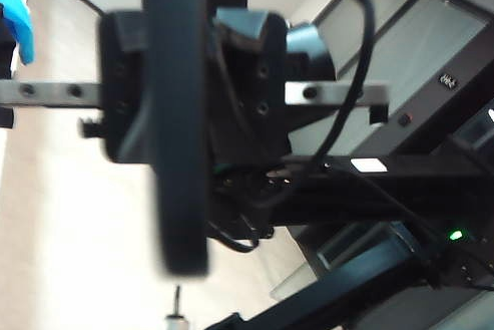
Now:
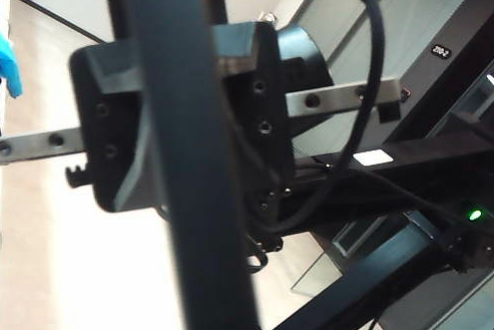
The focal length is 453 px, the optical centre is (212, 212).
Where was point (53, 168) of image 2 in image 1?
[51, 141]
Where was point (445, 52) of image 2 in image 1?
[451, 83]
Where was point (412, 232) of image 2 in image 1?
[395, 243]
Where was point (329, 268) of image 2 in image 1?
[308, 277]
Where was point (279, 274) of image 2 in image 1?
[260, 277]
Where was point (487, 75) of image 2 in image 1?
[488, 110]
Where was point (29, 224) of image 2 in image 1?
[20, 193]
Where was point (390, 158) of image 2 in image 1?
[384, 168]
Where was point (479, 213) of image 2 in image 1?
[460, 234]
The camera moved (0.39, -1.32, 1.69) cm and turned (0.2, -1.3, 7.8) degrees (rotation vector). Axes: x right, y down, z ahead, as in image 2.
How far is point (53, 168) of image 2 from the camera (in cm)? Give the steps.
Same point in image 1: (51, 141)
Lens distortion: small
Corrected for the turn = (51, 141) rotated by (-0.2, 1.3, -7.8) degrees = (55, 165)
Shift in y = 165 - 168 = -3 px, too small to triangulate
Depth ≈ 240.1 cm
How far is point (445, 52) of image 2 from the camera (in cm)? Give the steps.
Same point in image 1: (451, 83)
Lens distortion: small
Corrected for the turn = (451, 83) rotated by (-0.2, 1.3, -7.8) degrees = (444, 51)
Shift in x = 444 - 445 = -1 px, too small to triangulate
Depth ≈ 318.6 cm
